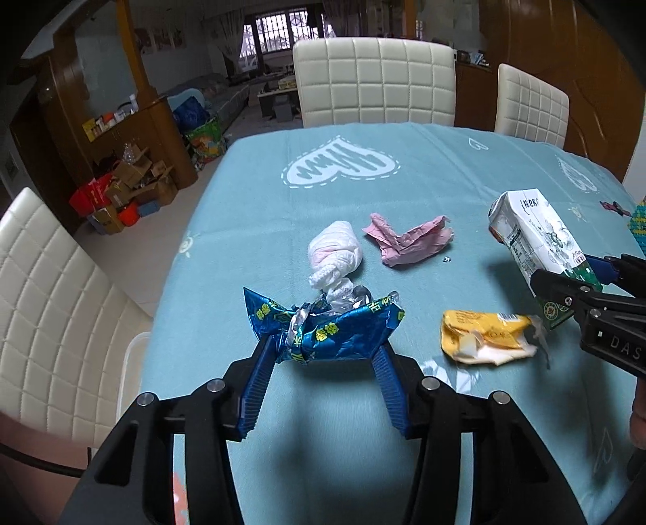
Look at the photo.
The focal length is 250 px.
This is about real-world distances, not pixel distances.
What's the length of the vector from the spot at [292, 109] to the spot at [341, 348]?
Answer: Roughly 3.18 m
Distance of the spot at [133, 164] from the lens?
Answer: Roughly 1.40 m
How far back from the lens is the spot at [158, 111]?
Answer: Roughly 1.29 m
What distance is the spot at [341, 348] from the camera at?
Answer: Roughly 0.11 m
Please tell me the depth of the spot at [332, 126] as seen from the camera.
Answer: Roughly 0.43 m
need distance the spot at [279, 89] to the spot at [133, 164]
Answer: Roughly 1.94 m
